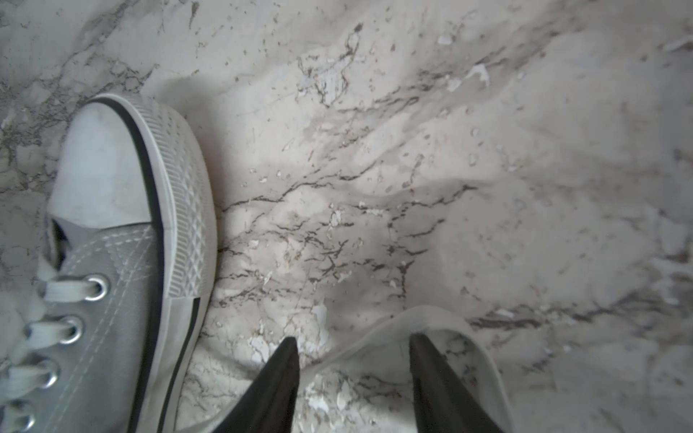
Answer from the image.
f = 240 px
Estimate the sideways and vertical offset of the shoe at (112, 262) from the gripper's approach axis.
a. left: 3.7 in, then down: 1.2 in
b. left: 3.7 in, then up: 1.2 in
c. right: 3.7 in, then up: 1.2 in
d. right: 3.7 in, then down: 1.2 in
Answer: b
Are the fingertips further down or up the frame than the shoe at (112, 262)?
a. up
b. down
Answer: b
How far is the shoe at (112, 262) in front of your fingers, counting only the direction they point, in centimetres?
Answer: 1.4 cm
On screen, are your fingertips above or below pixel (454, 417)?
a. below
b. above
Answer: b
